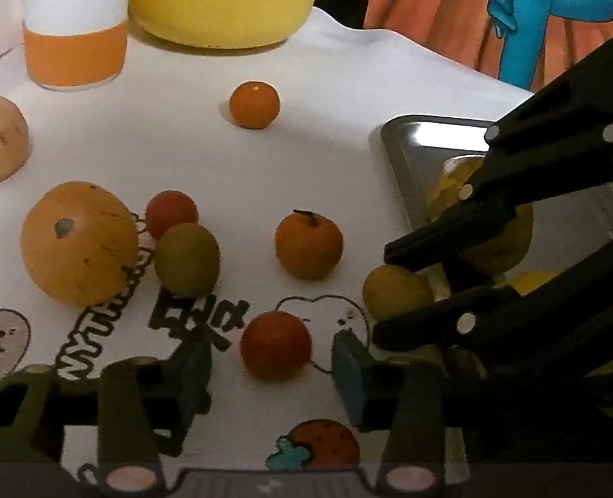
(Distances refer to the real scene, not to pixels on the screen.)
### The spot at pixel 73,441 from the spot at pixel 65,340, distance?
4.1 cm.

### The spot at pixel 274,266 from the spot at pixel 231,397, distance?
6.8 cm.

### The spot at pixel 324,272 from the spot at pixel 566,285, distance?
10.7 cm.

